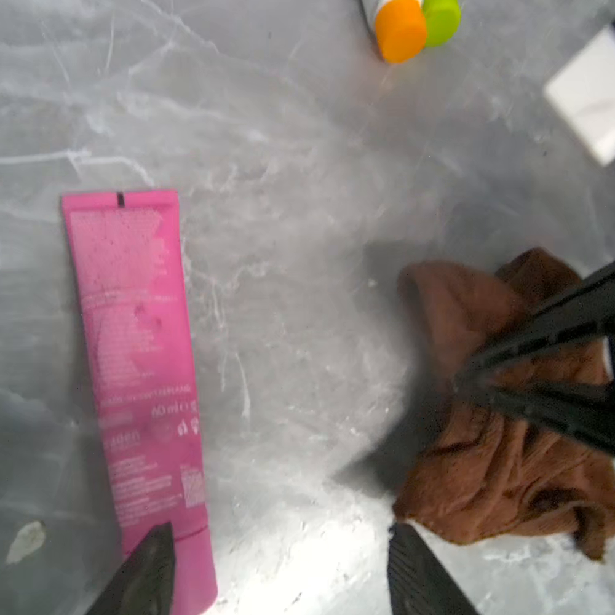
From the lens, the brown cloth at (510,471) is about seven inches away.
The lateral and vertical move bringing the gripper in line with the pink toothpaste tube at (137,348) is two inches left and zero inches up.
Relative to the gripper, the brown cloth at (510,471) is on the right.
Looking down the gripper's axis, the fingertips are behind the pink toothpaste tube at (137,348) by three inches.
